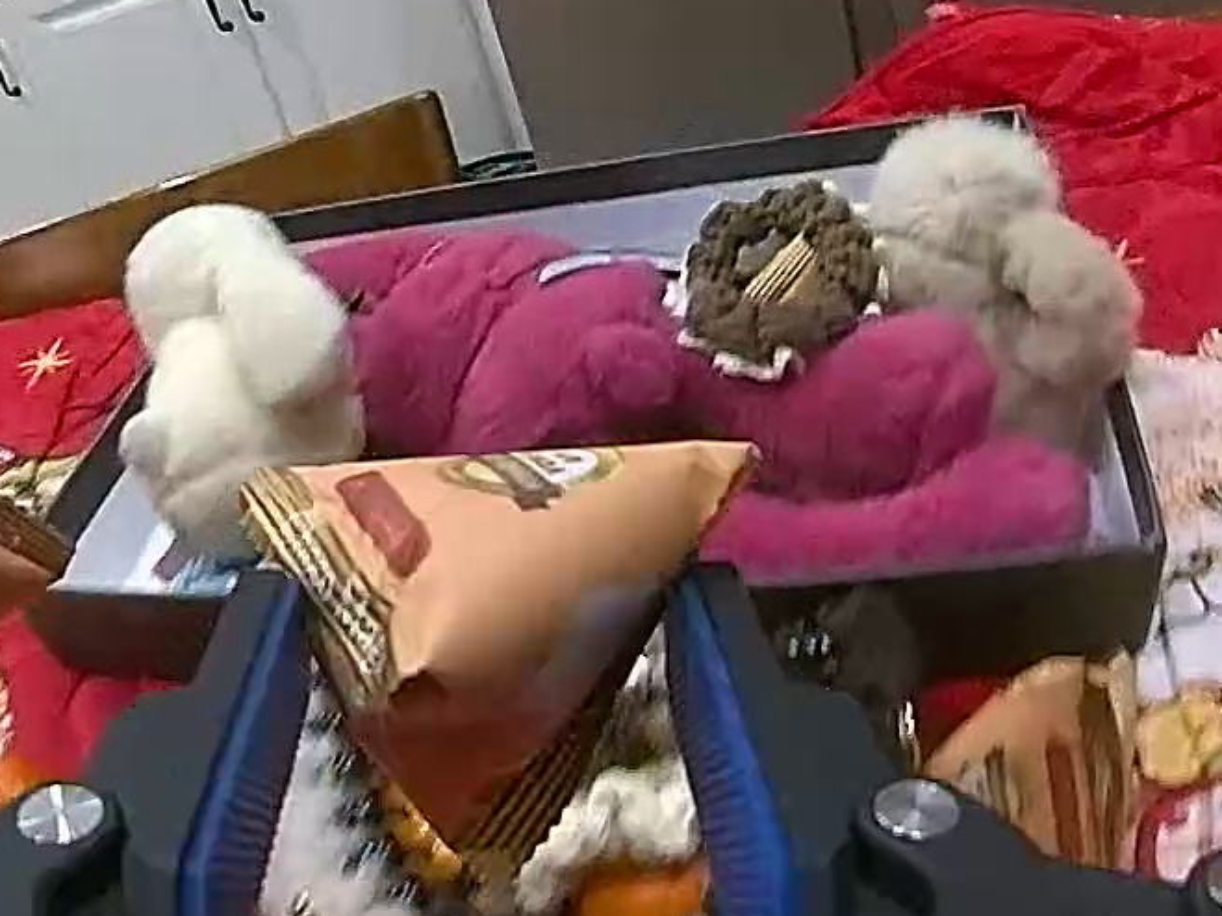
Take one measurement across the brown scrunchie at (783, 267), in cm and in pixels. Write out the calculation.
Actual span: about 5.3 cm
Edges: (683, 299), (874, 248)
Apparent span = sqrt((874 - 683)^2 + (299 - 248)^2) = 198 px
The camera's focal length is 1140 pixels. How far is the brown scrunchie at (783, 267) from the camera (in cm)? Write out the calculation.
Distance = focal length * actual span / apparent span = 1140 * 5.3 / 198 = 30.5 cm
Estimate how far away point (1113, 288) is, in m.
0.236
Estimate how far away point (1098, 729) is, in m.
0.177
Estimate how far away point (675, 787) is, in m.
0.197
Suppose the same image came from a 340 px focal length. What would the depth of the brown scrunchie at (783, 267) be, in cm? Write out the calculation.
Distance = focal length * actual span / apparent span = 340 * 5.3 / 198 = 9.1 cm
